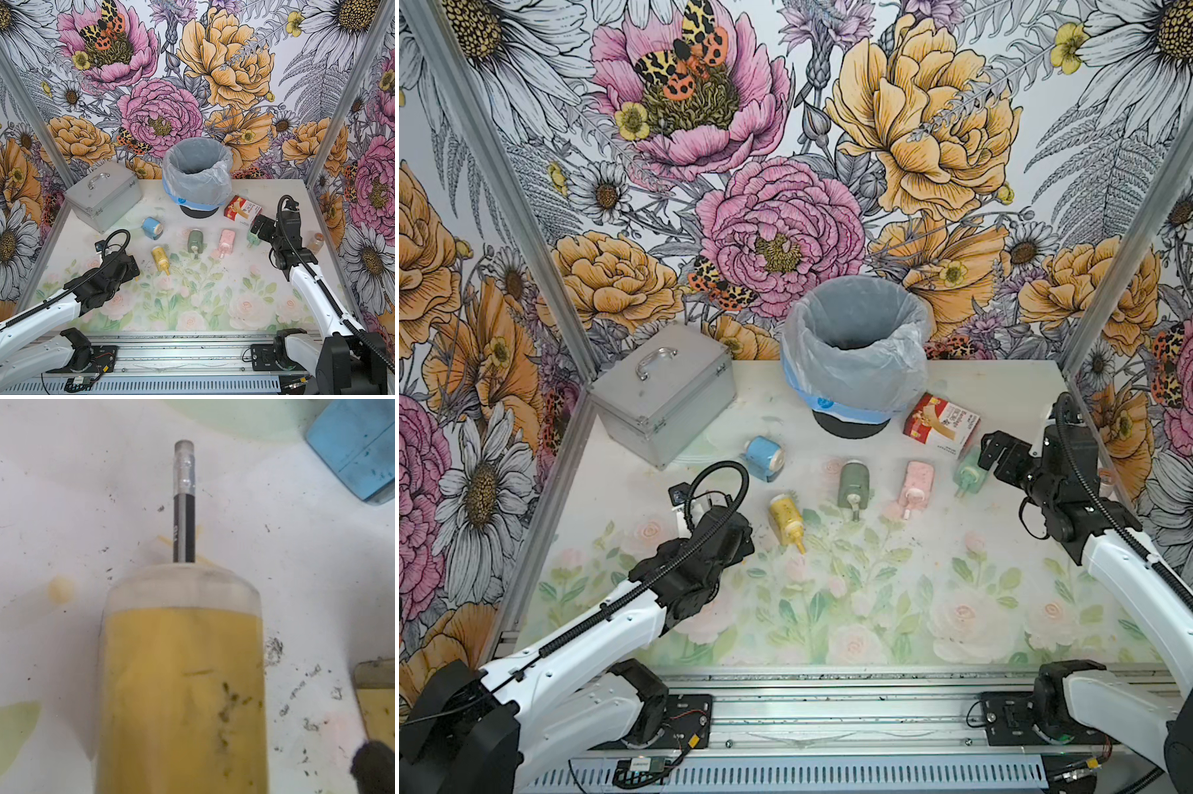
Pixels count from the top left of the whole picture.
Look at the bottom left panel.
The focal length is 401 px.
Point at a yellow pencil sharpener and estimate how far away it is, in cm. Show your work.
Location: (180, 722)
Edge pixels: (99, 737), (265, 737)
Apparent span = 265 - 99 = 166 px
Actual span ≈ 4.2 cm
Depth = focal length · actual span / apparent span = 401 · 4.2 / 166 = 10.1 cm
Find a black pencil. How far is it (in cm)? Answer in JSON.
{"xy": [184, 506], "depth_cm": 13.6}
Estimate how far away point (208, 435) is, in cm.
22.6
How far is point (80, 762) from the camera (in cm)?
16.2
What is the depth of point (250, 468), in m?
0.224
